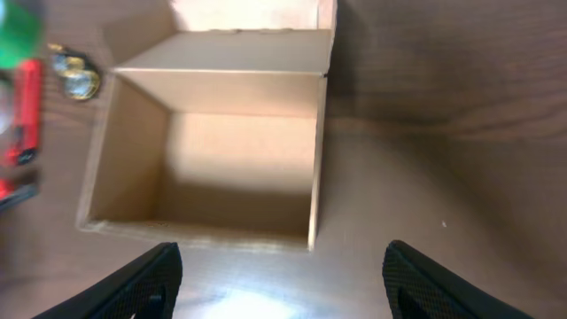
Determine whether the point at (62, 207) is positioned at a distance of less than 0.47 m from the camera. Return a boolean.
True
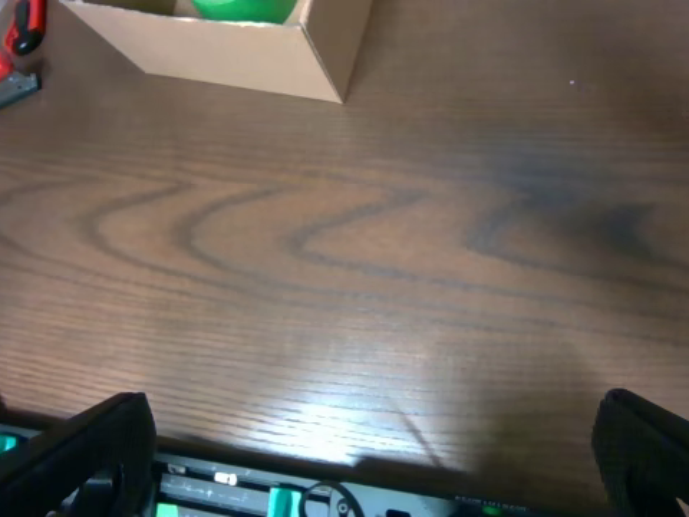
Determine whether the point at (46, 269) is positioned at a distance of less than 0.21 m from the camera. Return a boolean.
False
